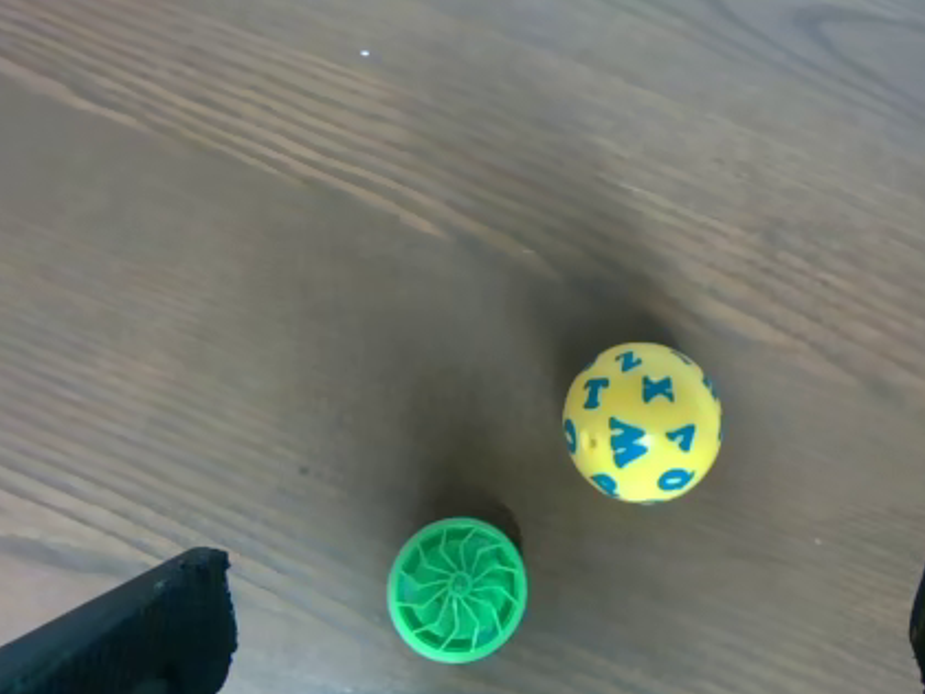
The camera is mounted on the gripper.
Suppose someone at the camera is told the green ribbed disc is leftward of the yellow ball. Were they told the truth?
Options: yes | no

yes

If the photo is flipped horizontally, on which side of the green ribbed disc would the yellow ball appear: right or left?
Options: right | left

left

